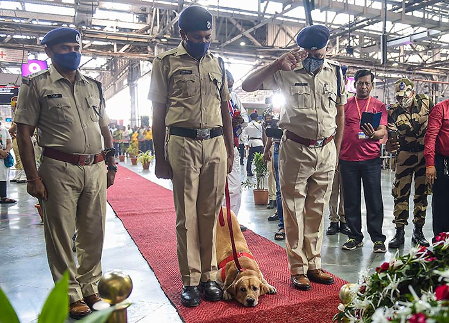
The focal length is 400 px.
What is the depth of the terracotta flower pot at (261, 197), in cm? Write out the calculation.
Edges: (260, 189), (260, 205)
Real size ≈ 25.8 cm
Size in pixels = 205 − 189 = 16 px
Depth = focal length × real size ÷ size in pixels = 400 × 25.8 ÷ 16 = 645.0 cm
